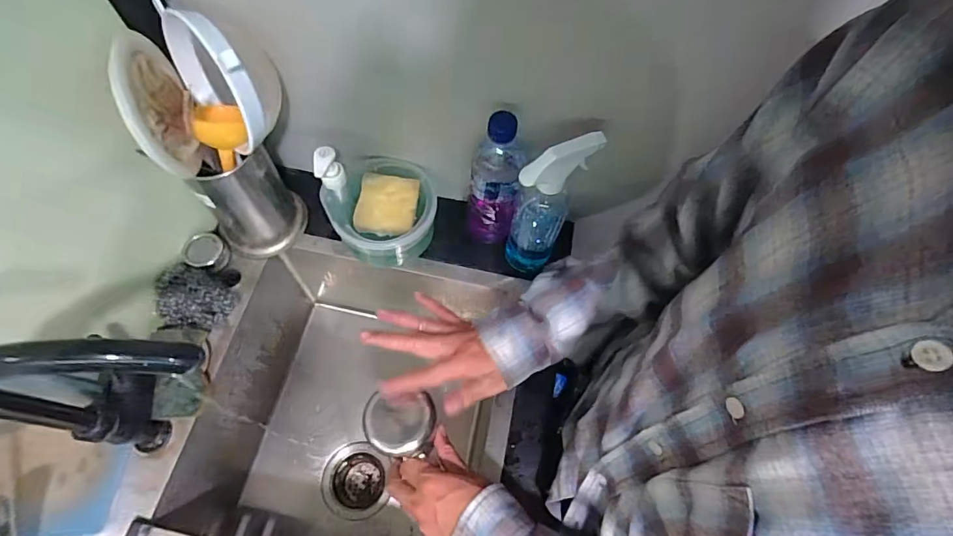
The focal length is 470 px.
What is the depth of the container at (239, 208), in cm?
61.7
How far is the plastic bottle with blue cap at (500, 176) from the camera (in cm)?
60.2
